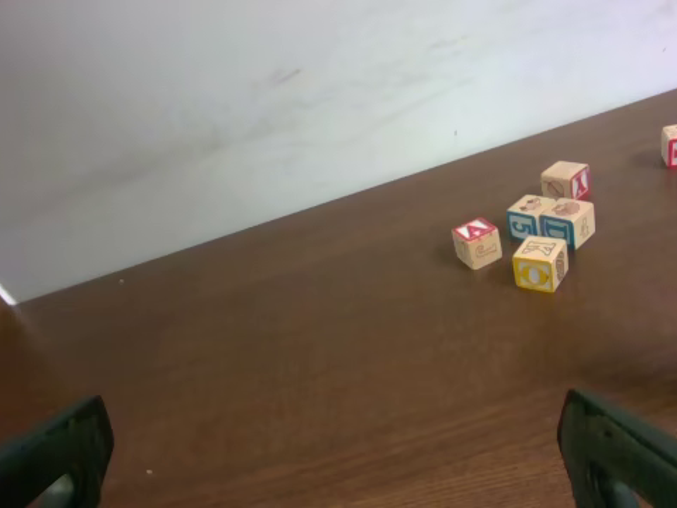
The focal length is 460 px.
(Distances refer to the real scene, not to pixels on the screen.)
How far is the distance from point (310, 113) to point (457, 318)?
0.346 meters

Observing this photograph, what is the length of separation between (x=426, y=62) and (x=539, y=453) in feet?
1.520

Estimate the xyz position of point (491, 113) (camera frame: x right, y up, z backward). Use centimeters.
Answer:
(19.9, 18.2, -59.3)

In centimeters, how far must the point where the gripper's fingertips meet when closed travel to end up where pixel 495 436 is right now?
20.9

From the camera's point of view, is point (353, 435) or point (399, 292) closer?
point (353, 435)

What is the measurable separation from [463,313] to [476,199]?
190mm

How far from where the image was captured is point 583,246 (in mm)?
387

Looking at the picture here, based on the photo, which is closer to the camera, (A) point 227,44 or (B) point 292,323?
(B) point 292,323

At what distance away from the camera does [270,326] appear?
1.419 ft

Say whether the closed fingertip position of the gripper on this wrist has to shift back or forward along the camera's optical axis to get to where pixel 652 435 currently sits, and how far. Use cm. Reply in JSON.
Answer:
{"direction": "back", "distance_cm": 2.1}

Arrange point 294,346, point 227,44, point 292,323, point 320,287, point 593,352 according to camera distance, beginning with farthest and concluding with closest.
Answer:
point 227,44, point 320,287, point 292,323, point 294,346, point 593,352

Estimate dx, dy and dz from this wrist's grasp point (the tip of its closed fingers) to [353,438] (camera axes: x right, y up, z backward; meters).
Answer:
(0.011, -0.086, -0.203)

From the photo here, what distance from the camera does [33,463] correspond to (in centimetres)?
7.1

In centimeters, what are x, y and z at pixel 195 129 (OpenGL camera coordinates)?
(-18.5, 16.1, -59.1)

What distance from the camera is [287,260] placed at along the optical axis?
0.534m

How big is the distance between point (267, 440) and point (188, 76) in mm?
444

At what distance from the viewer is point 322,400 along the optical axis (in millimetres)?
334

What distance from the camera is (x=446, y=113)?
591mm

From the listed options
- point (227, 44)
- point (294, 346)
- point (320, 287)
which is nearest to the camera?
point (294, 346)

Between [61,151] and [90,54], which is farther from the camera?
[61,151]

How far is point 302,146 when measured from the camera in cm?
60.5

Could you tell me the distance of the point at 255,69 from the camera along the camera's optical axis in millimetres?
558

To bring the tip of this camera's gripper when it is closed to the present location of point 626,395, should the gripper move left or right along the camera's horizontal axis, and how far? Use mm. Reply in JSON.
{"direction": "right", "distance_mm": 168}

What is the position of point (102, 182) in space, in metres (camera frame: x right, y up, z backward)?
(-0.323, 0.097, -0.622)

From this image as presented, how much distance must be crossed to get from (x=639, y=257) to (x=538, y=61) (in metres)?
0.319

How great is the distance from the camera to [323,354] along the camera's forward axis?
0.375 m
